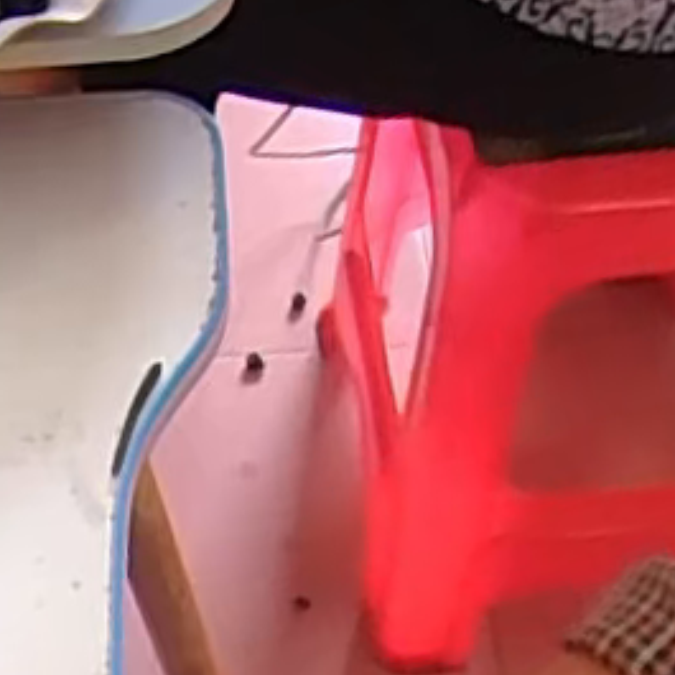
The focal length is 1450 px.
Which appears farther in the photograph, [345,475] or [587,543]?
[345,475]

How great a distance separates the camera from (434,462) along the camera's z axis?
1026 millimetres

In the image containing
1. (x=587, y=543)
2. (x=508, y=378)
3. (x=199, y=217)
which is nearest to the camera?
(x=199, y=217)

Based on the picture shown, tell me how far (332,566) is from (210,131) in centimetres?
68.9

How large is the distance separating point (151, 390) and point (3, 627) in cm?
11.0

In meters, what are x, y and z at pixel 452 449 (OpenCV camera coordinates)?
(0.078, 0.077, 1.019)

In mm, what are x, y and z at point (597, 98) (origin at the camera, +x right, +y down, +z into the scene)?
(154, -144, 884)

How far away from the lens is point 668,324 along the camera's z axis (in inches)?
57.24

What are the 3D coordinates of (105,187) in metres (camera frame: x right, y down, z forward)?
(-0.102, -0.066, 0.633)

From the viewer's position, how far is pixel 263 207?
1.480 metres

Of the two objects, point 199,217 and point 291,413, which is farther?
point 291,413

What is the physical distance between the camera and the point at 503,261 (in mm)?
899

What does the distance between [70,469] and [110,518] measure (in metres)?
0.027

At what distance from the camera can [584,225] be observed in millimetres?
904

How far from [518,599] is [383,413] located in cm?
19.5

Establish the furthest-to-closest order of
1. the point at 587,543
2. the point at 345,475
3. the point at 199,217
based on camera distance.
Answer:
1. the point at 345,475
2. the point at 587,543
3. the point at 199,217

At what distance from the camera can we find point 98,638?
0.487 m

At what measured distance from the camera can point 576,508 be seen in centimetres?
108.0

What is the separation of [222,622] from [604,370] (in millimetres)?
463

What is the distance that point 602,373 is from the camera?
1435mm

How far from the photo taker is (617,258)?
92.4 centimetres

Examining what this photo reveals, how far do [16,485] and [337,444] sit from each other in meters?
0.836

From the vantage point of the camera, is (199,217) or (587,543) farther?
(587,543)
